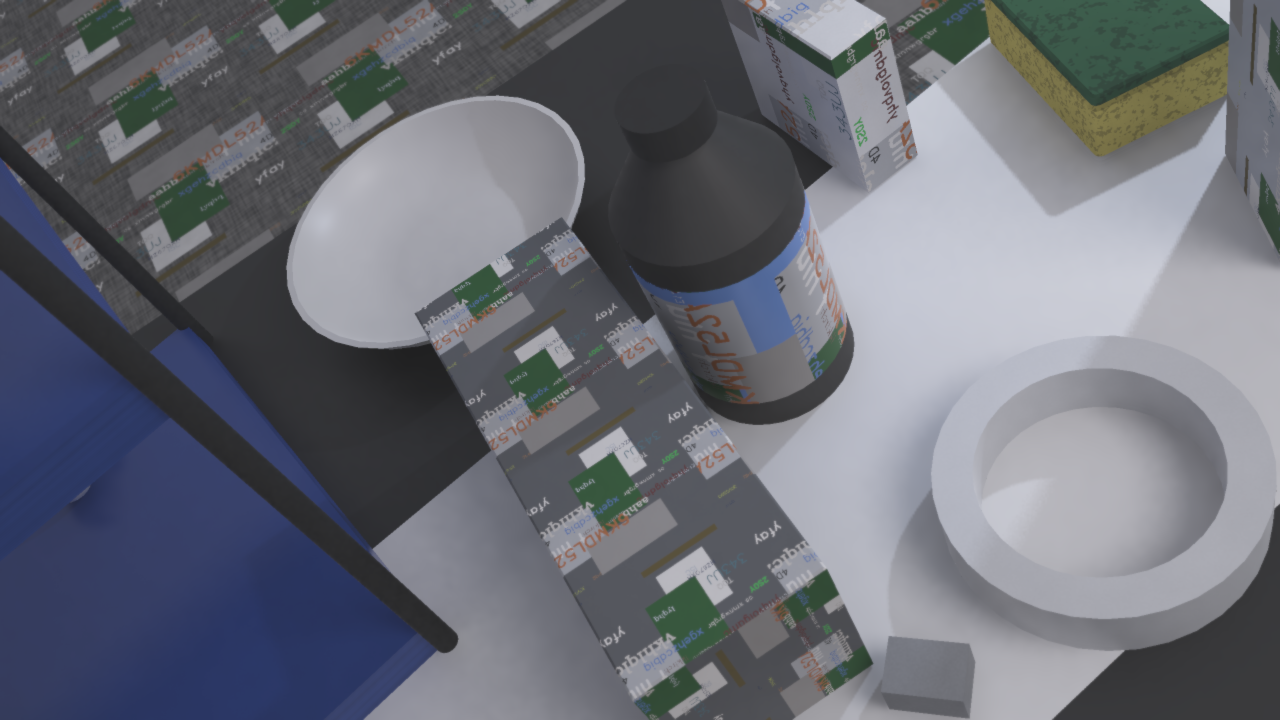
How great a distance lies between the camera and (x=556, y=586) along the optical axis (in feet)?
1.54

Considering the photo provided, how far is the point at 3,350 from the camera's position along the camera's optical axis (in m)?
0.36

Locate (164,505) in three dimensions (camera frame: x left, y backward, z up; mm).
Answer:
(203, -539, -62)

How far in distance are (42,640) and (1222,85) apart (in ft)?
1.71

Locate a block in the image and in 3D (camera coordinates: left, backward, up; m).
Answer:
(928, 676), at (-0.089, -0.388, -0.097)

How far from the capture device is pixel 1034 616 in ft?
1.27

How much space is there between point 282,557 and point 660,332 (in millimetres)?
176

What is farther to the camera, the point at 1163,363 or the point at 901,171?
the point at 901,171

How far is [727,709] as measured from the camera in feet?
1.26

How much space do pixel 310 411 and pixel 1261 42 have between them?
402 mm

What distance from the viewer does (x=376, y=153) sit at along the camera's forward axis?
2.025 ft

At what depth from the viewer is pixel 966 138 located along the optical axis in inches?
20.83

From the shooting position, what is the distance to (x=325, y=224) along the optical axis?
1.982ft

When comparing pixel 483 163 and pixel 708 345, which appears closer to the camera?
pixel 708 345

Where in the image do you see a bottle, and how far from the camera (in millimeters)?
(727, 251), 403 millimeters

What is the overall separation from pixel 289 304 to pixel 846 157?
27.7cm

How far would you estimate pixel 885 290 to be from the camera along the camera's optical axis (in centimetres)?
49.8

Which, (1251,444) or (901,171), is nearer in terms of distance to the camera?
(1251,444)

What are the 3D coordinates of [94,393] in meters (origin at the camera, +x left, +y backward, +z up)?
(0.146, -0.338, -0.009)
